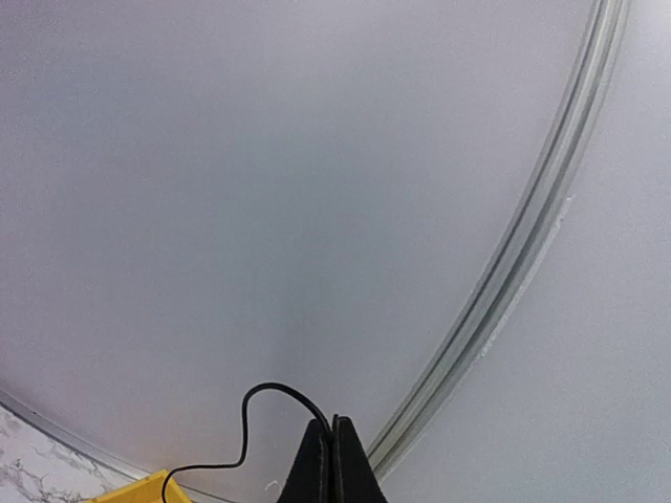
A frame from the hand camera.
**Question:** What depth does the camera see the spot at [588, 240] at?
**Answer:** Around 25.7cm.

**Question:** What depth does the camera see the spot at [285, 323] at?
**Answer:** Around 38.4cm.

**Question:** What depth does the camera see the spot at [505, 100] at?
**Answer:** Around 30.6cm.

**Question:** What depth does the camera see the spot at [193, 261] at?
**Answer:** Around 36.0cm.

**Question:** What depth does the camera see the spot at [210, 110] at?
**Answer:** Around 31.2cm.

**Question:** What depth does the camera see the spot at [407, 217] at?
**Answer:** Around 34.6cm.

